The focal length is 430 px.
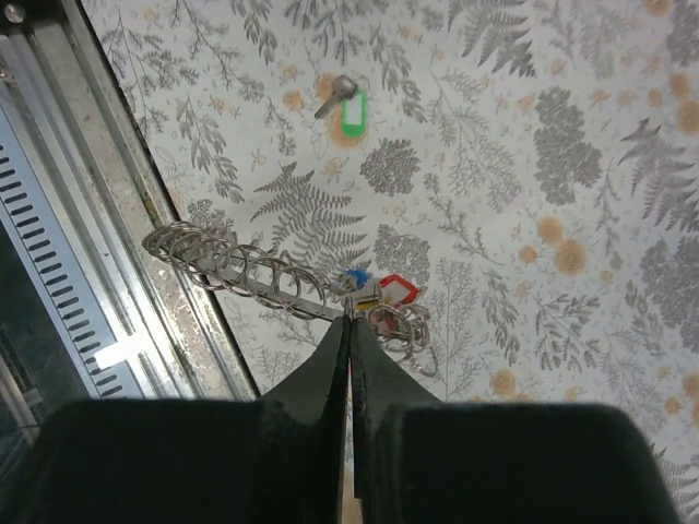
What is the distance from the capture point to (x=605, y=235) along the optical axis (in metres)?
0.491

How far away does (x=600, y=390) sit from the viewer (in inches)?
19.52

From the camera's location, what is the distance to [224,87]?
39.7 cm

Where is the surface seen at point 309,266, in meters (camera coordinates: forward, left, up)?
(0.418, 0.043, 0.000)

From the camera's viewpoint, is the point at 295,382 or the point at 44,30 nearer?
the point at 295,382

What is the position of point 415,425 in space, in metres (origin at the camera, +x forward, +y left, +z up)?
(0.033, -0.005, -0.012)

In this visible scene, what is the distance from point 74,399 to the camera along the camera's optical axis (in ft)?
1.240

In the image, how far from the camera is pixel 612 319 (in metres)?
0.496

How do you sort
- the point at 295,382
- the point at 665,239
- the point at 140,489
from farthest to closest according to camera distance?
the point at 665,239 → the point at 295,382 → the point at 140,489

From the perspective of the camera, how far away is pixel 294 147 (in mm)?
412

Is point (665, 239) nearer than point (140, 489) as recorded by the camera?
No

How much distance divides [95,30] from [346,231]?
28.6cm

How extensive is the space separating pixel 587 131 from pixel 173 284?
1.550 feet

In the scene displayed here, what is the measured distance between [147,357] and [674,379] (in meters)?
0.599

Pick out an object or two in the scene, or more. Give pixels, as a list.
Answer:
- keyring [235, 268]

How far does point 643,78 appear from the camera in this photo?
0.497 m

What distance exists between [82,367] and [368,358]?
37.7cm

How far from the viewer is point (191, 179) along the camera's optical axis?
1.290 ft
